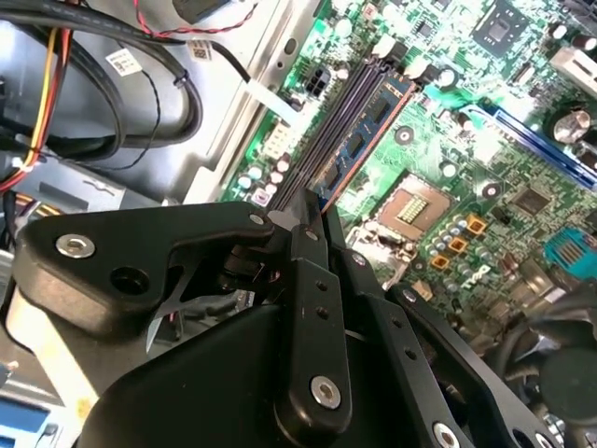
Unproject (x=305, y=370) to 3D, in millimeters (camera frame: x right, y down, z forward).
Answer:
(1, 26, 64)

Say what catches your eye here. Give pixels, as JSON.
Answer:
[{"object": "ram", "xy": [358, 141]}]

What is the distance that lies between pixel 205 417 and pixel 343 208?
0.210m

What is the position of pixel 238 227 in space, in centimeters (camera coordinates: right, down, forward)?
(-1.6, 0.1, 10.3)

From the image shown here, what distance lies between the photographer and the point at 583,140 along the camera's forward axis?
0.747ft

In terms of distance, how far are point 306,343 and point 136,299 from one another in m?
0.032

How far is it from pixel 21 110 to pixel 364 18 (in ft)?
0.707

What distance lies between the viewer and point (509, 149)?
0.763 ft

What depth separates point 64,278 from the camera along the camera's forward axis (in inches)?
2.43

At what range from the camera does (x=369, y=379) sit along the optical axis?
7.8cm

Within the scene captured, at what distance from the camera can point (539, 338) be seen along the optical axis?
238 millimetres

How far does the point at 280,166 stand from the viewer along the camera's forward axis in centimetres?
22.8

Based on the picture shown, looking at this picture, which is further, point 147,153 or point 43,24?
point 147,153

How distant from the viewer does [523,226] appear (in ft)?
0.864

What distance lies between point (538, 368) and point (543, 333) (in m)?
0.022

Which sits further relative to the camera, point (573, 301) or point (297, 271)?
point (573, 301)

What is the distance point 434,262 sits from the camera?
0.272 meters
